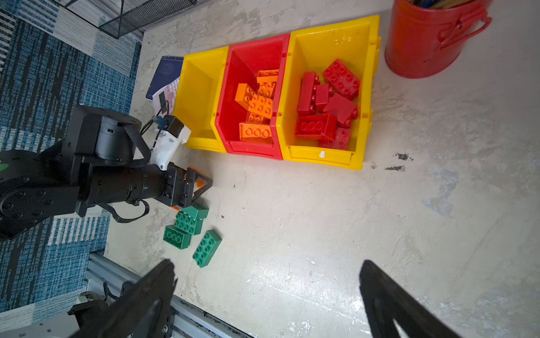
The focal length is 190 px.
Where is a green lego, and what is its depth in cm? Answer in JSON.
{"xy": [188, 224], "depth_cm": 41.3}
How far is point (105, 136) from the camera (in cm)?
24.1
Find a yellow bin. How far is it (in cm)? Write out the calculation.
Pixel: (347, 41)
Edge pixels: (283, 81), (370, 93)
Size in the image = sqrt((370 - 283)^2 + (93 - 81)^2) = 88 px
Real size: about 12.0 cm
Distance = focal length * real size / size in the image = 190 * 12.0 / 88 = 25.9 cm
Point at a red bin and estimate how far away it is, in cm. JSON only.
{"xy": [428, 35], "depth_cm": 20.9}
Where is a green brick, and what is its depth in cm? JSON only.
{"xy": [209, 244], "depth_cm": 37.7}
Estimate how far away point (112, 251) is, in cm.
56.1
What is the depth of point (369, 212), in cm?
28.0
